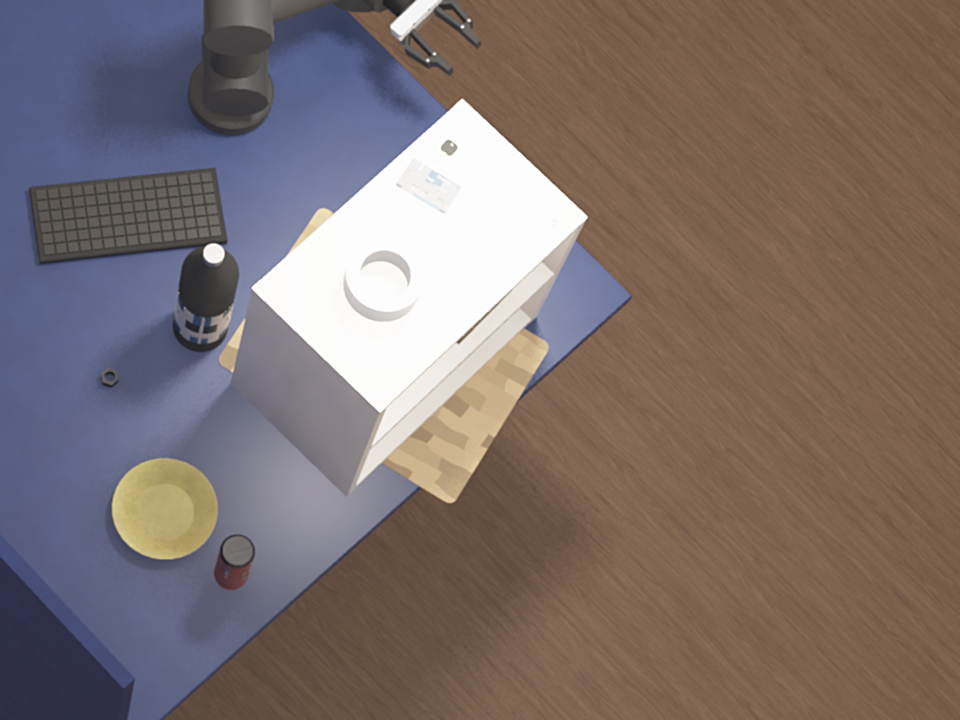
Where along the depth axis is the can at <234, 562>, counting from the camera? Report lengths in feet. No need to be exact.
=> 13
Which one is closer up, the point at <926, 108> or the key at <447, 149>?
=> key at <447, 149>
How far away does the card at <428, 186> sit from the point where this was shot? Report lengths in feet. No need to be exact.
=> 13
What is the distance between the card at <428, 186> and the can at <234, 562>, measured point to point? Report lengths in feet. No need to be exact.
=> 2
Find the depth of the bottle at <205, 298>. Report lengths in feet. No need to be exact.
=> 14
